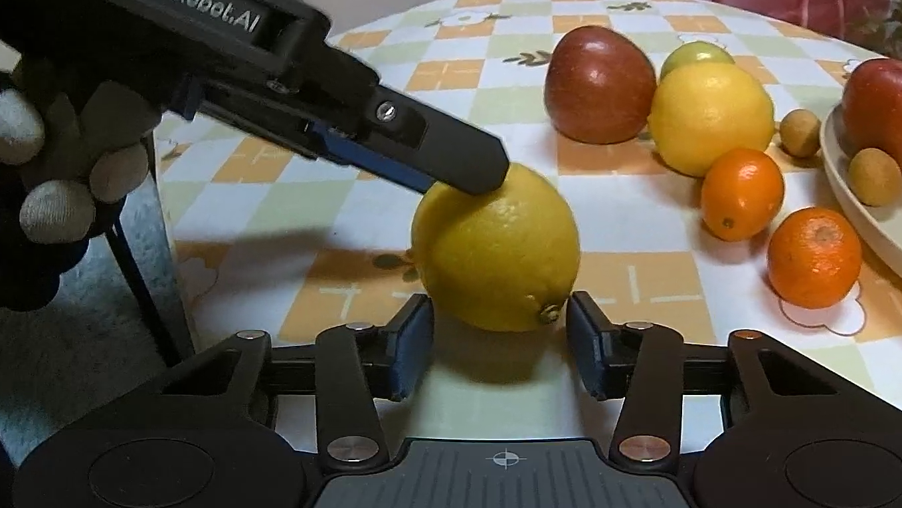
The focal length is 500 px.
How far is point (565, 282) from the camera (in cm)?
13.8
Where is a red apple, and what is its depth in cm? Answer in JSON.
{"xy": [599, 85], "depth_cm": 23.6}
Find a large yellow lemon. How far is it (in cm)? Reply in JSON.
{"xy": [496, 248], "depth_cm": 13.2}
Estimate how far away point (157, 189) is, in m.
0.291
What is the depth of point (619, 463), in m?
0.056
